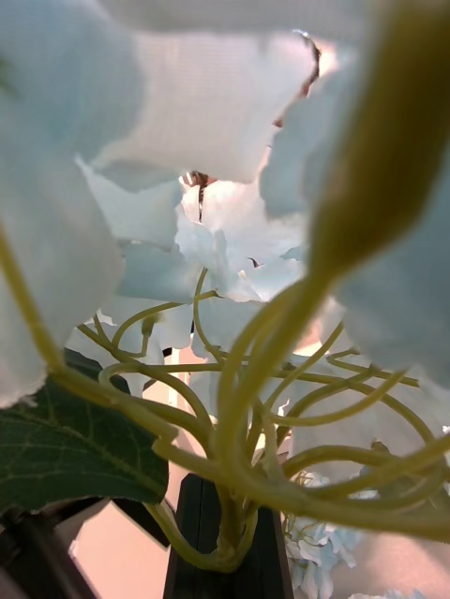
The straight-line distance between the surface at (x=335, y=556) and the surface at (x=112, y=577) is 0.290m.
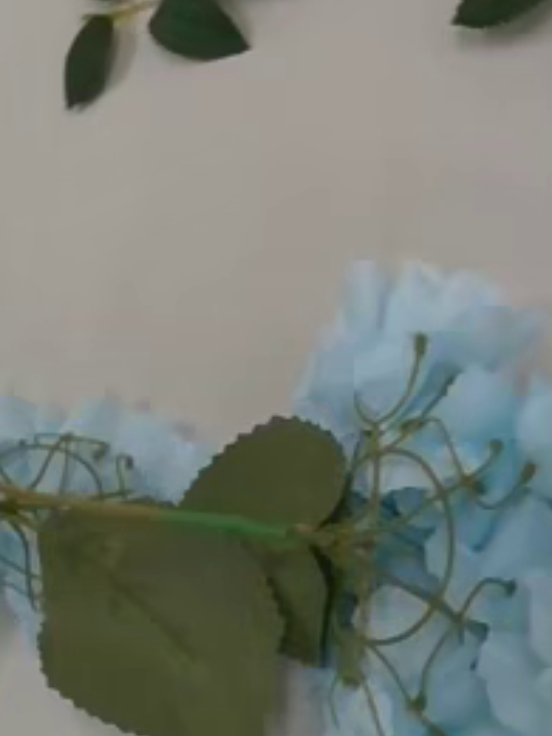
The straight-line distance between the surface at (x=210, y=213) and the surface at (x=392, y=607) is 0.214m.
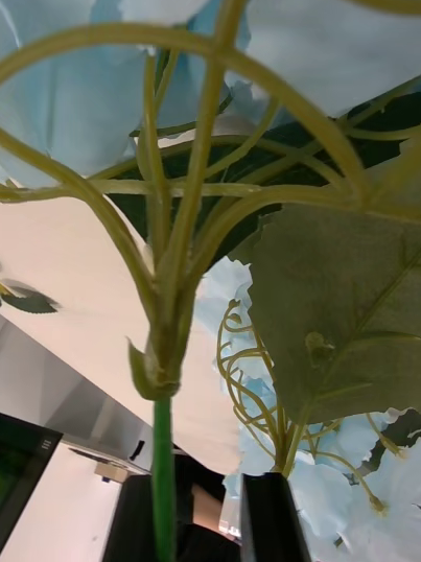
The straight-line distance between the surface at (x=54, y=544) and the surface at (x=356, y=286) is 3.287m.
